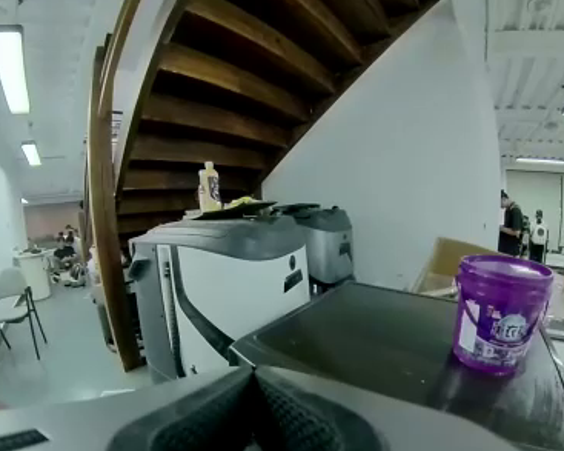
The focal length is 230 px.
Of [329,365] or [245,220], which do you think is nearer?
[329,365]

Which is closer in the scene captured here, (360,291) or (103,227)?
(360,291)

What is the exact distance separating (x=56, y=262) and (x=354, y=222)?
6056 millimetres

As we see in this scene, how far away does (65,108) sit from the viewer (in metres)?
2.024

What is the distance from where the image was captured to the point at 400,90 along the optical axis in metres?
1.398

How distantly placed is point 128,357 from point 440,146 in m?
2.612

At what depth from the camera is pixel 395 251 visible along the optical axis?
1.499 m

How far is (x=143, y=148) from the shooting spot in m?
1.292

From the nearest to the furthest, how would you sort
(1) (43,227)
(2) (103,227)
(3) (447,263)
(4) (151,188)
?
(3) (447,263)
(2) (103,227)
(4) (151,188)
(1) (43,227)

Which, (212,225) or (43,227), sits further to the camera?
(43,227)

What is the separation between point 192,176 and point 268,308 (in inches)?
58.48

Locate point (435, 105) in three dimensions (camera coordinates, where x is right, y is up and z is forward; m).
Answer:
(0.963, 0.763, 1.282)

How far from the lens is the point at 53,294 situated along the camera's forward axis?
2752 mm

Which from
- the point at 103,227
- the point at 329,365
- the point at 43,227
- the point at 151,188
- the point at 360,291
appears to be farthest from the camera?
the point at 43,227

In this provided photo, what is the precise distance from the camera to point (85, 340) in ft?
5.376

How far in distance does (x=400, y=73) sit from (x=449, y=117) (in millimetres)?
440

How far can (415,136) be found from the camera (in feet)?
4.528

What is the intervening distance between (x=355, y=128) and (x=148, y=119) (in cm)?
134.5

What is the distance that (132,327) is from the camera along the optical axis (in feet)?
4.708

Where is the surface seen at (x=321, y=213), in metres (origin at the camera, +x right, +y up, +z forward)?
(0.237, 0.075, 1.388)

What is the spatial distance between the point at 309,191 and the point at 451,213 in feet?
3.416

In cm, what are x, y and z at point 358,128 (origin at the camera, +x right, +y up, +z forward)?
(55.1, 69.5, 161.1)

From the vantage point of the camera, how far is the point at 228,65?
45.90 inches
